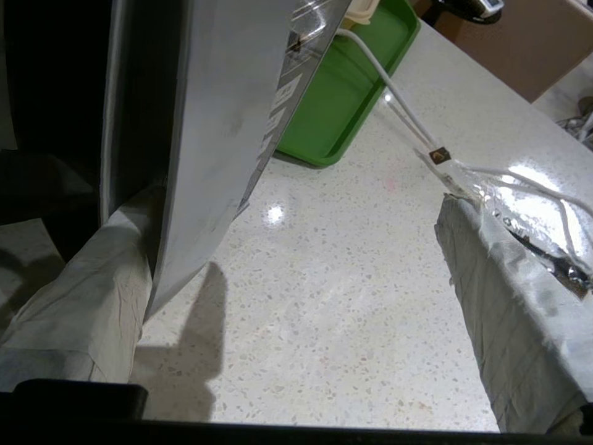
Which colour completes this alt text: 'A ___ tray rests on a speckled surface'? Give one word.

Green

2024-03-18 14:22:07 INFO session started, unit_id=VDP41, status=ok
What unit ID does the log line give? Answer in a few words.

VDP41

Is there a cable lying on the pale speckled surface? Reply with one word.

Yes

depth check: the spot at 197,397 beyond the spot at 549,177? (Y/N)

N

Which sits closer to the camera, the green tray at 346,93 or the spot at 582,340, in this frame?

The spot at 582,340

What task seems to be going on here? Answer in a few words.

Handling a flat grey object

